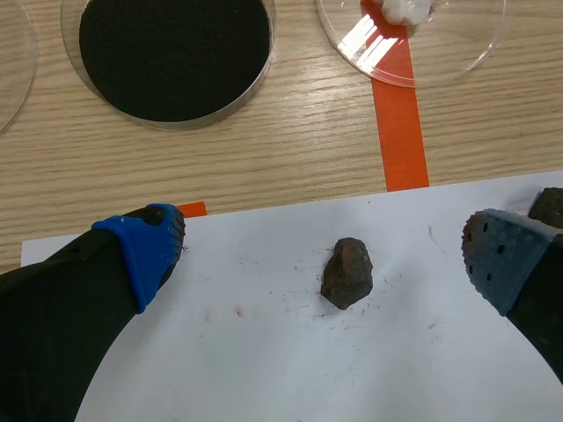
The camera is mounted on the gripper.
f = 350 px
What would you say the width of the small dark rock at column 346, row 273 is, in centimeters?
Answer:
About 2 centimeters.
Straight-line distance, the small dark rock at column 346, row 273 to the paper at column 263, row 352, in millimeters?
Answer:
About 54 millimeters.
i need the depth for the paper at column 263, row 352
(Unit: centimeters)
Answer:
About 15 centimeters.
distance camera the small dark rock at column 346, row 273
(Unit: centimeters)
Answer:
About 14 centimeters.
